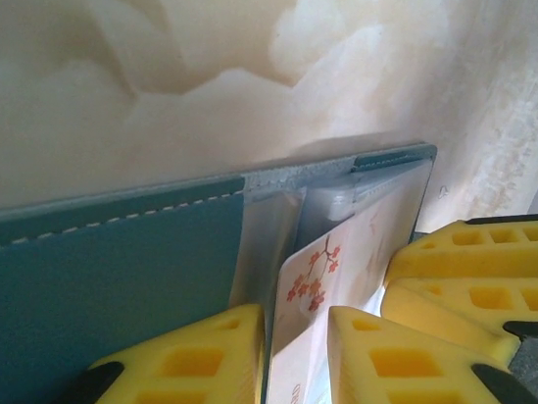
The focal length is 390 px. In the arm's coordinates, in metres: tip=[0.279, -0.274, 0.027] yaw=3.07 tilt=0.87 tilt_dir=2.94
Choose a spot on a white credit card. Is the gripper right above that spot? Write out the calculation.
White credit card: at (320, 269)
Where the gripper would land: (296, 323)
Offset right in the image: about 0.007 m
Offset up in the image: about 0.013 m
Image right, in the arm's axes = (cos(yaw), sin(yaw)) = (cos(3.07), sin(3.07)) = (-0.997, 0.072)
Image up, in the arm's axes = (-sin(yaw), cos(yaw)) = (-0.072, -0.997)
Move = offset right * image right + offset up * image up = 0.007 * (-0.997, 0.072) + 0.013 * (-0.072, -0.997) = (-0.008, -0.012) m
Target = tip + move = (0.279, -0.274) + (-0.008, -0.012) = (0.271, -0.286) m
Distance to move = sqrt((-0.008)^2 + (-0.012)^2) = 0.014 m
Lined up (within 0.02 m)? 0.014 < 0.02, so yes
